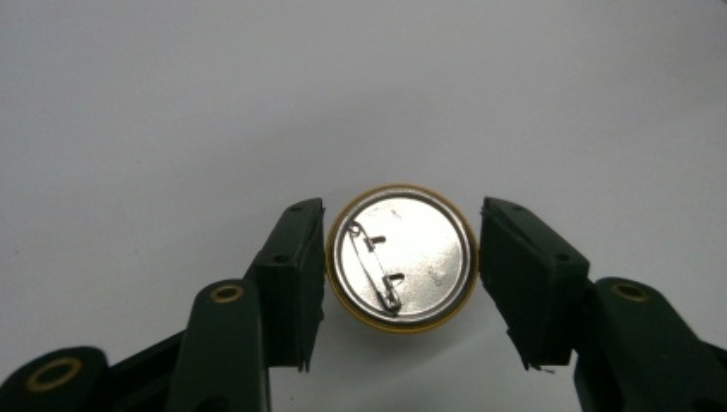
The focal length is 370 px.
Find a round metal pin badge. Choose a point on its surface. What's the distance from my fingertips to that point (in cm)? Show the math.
Where the fingertips would meet: pixel (395, 230), depth ~ 11.4 cm
Round metal pin badge: pixel (402, 244), depth ~ 9.2 cm
Ahead = object depth - fingertip depth = 9.2 - 11.4 = -2.2 cm
Right of the fingertips ~ 0.0 cm
Down from the fingertips ~ 0.2 cm
Total distance = sqrt(ahead**2 + right**2 + down**2) = sqrt((-2.2)**2 + 0.0**2 + 0.2**2) = 2.2 cm
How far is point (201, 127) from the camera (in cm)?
16.6
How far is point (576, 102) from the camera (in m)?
0.183
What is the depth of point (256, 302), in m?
0.065
